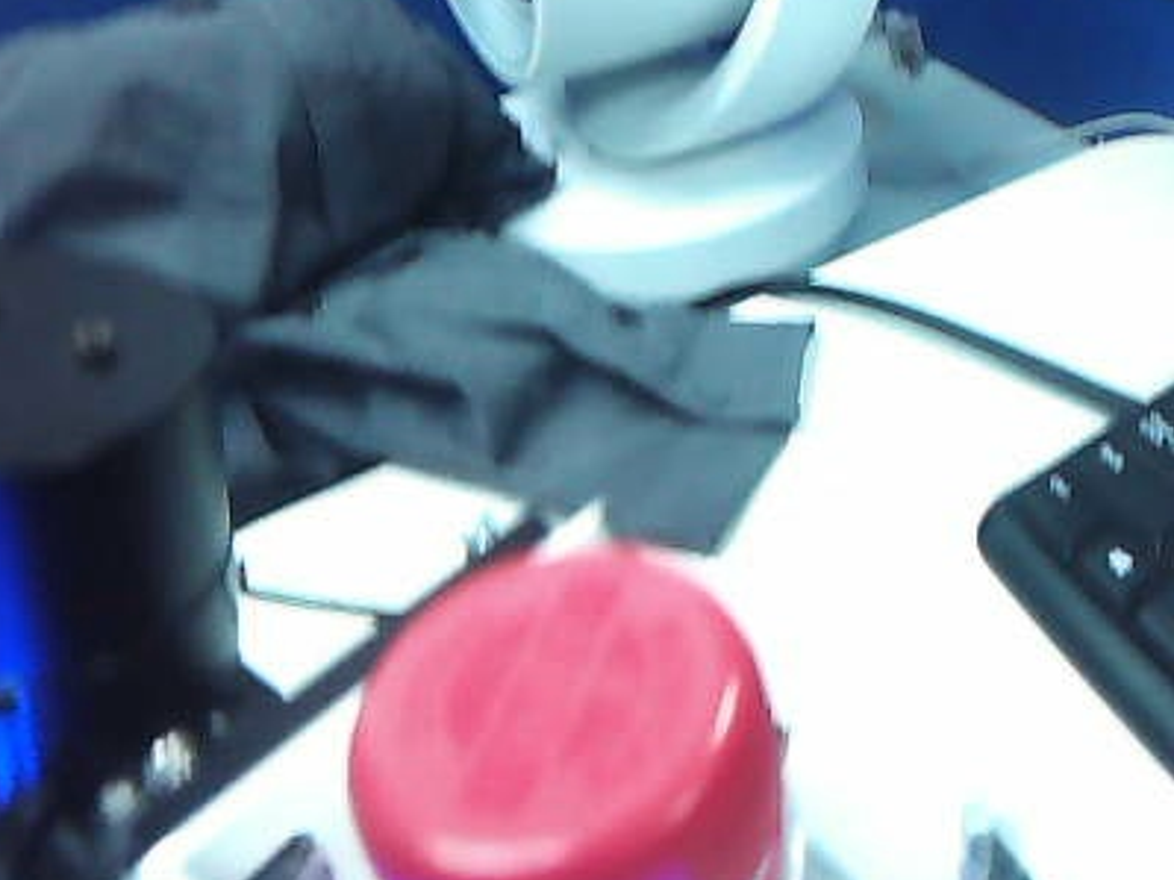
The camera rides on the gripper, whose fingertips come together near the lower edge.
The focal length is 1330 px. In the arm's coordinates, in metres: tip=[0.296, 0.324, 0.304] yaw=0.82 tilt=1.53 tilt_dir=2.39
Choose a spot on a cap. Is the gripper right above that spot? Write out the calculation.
Cap: at (572, 772)
Going straight down, the gripper lands at: (645, 849)
Gap right in the picture ~ -0.002 m
Gap up in the picture ~ -0.004 m
Picture right, in the arm's axes = (cos(yaw), sin(yaw)) = (cos(0.82), sin(0.82)) = (0.682, 0.731)
Picture up, in the arm's axes = (-sin(yaw), cos(yaw)) = (-0.731, 0.682)
Move = gap right * picture right + gap up * picture up = -0.002 * (0.682, 0.731) + (-0.004) * (-0.731, 0.682) = (0.002, -0.004) m
Target = tip + move = (0.296, 0.324) + (0.002, -0.004) = (0.298, 0.320) m
Length of the move = sqrt(0.002**2 + (-0.004)**2) = 0.004 m
Lined up (within 0.02 m)? 0.004 < 0.02, so yes
